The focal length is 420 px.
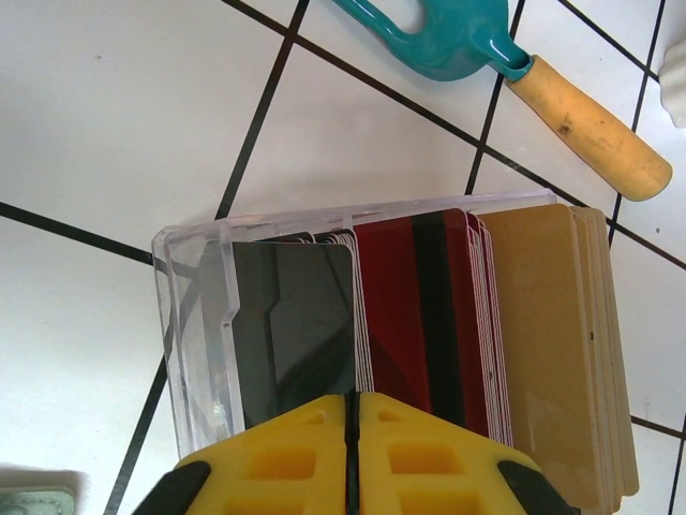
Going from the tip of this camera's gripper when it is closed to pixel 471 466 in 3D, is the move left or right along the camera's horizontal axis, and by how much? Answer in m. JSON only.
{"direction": "right", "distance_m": 0.017}

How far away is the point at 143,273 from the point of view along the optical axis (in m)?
0.14

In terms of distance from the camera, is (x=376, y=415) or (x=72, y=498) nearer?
(x=376, y=415)

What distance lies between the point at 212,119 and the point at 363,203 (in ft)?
0.22

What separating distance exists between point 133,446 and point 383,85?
0.551 ft

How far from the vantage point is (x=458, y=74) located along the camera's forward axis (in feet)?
0.61

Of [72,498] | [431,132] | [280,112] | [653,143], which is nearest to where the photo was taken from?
[72,498]

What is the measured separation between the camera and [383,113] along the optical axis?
18.1cm

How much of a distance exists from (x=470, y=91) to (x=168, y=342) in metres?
0.17

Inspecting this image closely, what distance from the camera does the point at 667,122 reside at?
260mm

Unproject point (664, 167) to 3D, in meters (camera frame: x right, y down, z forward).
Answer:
(0.166, -0.048, 0.216)

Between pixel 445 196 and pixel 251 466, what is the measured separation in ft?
0.51

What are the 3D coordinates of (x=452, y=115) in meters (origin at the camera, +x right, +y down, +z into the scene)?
(0.051, -0.068, 0.195)

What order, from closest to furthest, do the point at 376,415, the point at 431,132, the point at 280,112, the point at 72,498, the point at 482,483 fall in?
the point at 482,483 → the point at 376,415 → the point at 72,498 → the point at 280,112 → the point at 431,132

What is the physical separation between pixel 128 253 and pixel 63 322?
0.03 metres

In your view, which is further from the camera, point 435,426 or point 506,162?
point 506,162

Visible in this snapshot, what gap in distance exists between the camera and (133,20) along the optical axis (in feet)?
0.47

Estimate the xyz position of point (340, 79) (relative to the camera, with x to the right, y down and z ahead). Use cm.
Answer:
(-0.1, -7.5, 17.3)

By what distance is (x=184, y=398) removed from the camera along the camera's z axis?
0.482ft

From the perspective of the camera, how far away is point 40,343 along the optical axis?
0.13m

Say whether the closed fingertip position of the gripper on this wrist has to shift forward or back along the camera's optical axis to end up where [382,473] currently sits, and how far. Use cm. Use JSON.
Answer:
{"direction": "back", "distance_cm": 3.3}

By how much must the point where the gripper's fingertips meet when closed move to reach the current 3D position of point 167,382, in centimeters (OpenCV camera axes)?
(-6.2, 0.7, 5.2)

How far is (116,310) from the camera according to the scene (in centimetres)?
14.0

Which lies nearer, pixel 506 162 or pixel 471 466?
pixel 471 466

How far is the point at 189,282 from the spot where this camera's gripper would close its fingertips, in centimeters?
8.2

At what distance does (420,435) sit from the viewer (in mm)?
70
